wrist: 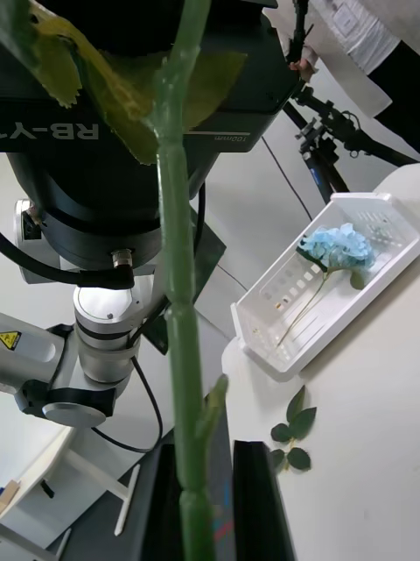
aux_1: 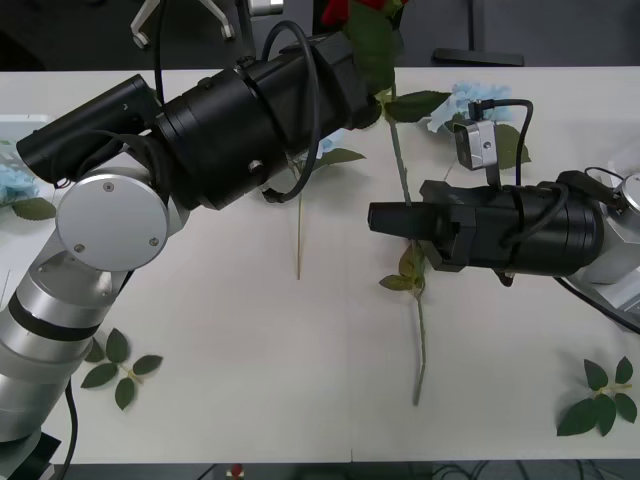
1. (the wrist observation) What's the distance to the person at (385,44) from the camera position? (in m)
Maybe 1.18 metres.
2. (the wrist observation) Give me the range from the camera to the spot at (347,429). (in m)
Depth: 0.46 metres.
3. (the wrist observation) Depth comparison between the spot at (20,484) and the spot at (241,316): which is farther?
The spot at (20,484), it's more distant.
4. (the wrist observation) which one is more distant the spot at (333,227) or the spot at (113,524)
The spot at (113,524), I'd say.
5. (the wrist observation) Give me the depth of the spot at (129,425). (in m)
Close to 2.83 metres.
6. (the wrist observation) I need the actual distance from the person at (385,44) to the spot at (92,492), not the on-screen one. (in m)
I'd say 3.69 metres.
